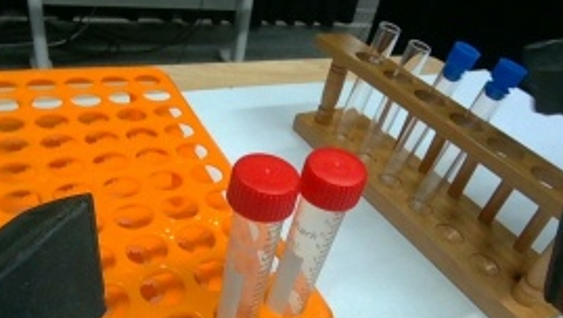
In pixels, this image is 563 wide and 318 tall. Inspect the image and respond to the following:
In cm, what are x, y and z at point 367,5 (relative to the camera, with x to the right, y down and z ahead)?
(52.0, -92.6, 283.2)

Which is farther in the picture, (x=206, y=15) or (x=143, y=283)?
(x=206, y=15)

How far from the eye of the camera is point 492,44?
1219mm

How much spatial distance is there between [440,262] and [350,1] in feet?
8.63

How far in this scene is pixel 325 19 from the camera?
270.2 cm

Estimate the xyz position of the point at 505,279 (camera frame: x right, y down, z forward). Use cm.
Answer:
(13.9, 7.5, 27.5)

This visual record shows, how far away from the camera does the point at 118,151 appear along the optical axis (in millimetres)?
248

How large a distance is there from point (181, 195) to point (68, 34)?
1940 mm

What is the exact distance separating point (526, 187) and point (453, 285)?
0.08 meters

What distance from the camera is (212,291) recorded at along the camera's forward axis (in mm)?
182

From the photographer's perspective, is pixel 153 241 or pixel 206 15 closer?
pixel 153 241

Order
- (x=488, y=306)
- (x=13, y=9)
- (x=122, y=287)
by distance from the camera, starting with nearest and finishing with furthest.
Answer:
(x=122, y=287) < (x=488, y=306) < (x=13, y=9)

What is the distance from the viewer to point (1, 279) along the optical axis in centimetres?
5.9

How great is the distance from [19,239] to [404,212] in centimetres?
27.5

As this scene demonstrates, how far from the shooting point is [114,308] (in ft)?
0.57

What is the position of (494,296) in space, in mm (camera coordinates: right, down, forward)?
(126, 81, 261)

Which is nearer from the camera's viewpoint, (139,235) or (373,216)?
(139,235)

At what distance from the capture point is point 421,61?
31.1 cm

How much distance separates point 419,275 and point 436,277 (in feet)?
0.04

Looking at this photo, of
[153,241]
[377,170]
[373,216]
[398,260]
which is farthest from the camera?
[377,170]

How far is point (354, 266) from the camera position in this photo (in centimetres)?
28.0

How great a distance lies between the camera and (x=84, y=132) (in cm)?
25.7

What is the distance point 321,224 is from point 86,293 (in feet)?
0.28
